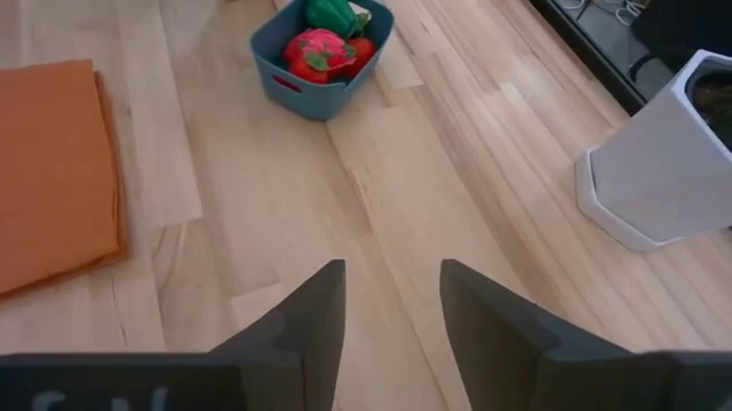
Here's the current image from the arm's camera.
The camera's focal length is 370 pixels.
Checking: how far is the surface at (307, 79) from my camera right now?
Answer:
roughly 14.6 in
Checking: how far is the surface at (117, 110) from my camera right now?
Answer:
roughly 14.4 in
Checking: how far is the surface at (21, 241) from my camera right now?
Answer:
roughly 10.9 in
